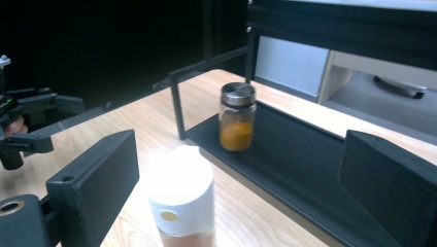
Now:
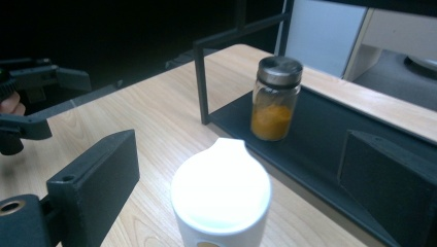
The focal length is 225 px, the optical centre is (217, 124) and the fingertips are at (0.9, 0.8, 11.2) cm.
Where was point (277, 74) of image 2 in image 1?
[235, 97]
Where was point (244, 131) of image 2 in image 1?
[215, 144]
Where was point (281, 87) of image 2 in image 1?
[240, 107]
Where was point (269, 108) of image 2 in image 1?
[235, 124]
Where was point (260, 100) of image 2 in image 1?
[225, 118]
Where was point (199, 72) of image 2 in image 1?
[175, 97]
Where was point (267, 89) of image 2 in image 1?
[229, 108]
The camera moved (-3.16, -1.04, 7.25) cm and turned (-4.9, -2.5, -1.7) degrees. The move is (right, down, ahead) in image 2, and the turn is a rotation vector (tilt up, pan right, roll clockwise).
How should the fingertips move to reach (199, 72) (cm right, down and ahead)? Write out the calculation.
In image 1: (175, 97)
Lens distortion: small, but the shift is too small to rely on once the turn is undone
Depth by eye ≈ 31.7 cm
Right of the camera = (x − centre x) × depth / focal length = (199 − 217) × 31.7 / 225 = -2.5 cm
Down from the camera = (y − centre y) × depth / focal length = (72 − 124) × 31.7 / 225 = -7.3 cm
Offset = (right, down, depth) − fingertips = (-2.5, -7.3, 31.7) − (0.9, 0.8, 11.2) = (-3.4, -8.1, 20.5) cm
Between the fingers? no
